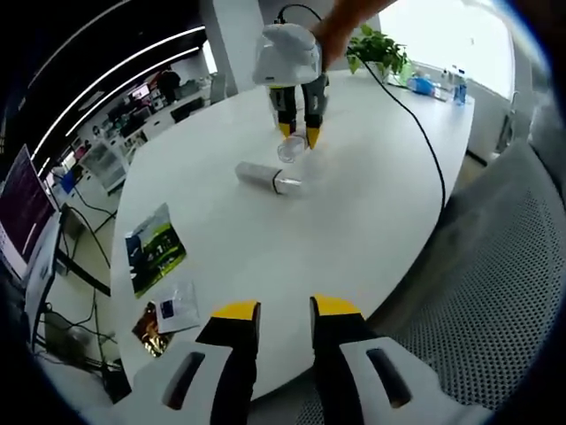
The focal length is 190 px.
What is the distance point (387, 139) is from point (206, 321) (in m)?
0.434

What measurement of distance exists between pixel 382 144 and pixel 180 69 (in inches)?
232.44

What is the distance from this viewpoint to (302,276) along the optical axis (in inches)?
7.19

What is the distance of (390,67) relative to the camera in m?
0.733

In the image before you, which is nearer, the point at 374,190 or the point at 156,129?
the point at 374,190

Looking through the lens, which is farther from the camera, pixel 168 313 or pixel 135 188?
pixel 135 188

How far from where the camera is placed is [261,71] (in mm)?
152

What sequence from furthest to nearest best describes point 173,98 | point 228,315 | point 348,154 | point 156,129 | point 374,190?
point 173,98 > point 156,129 > point 348,154 > point 374,190 > point 228,315

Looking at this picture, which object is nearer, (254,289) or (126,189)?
(254,289)

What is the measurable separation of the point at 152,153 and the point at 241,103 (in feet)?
1.497

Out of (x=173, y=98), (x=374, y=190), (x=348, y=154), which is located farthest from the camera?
(x=173, y=98)

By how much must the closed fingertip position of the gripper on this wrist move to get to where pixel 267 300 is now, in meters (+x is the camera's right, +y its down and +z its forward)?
(-0.016, 0.037, 0.047)

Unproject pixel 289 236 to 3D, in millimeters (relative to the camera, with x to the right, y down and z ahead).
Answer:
(4, 29, 218)

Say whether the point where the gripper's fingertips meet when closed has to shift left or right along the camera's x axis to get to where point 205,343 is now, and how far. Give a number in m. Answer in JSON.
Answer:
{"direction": "left", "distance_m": 0.032}

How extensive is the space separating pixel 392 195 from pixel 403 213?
0.116ft

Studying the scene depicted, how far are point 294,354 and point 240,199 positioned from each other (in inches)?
8.68

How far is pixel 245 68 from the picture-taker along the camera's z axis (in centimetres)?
217.1

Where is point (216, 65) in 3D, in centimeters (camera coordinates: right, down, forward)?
(-116.1, -244.0, 223.6)

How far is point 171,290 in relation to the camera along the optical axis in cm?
19.1

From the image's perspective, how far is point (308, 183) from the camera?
27.5cm

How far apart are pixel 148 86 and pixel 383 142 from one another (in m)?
5.254

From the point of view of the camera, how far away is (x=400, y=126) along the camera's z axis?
367mm

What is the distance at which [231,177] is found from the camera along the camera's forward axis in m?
0.325

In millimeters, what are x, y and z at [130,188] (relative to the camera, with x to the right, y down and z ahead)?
(-486, -75, 432)

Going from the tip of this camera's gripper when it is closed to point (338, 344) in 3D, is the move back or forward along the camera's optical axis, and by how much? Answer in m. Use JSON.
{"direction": "back", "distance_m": 0.065}

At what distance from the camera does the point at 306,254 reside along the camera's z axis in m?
0.199

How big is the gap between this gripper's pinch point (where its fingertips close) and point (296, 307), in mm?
56
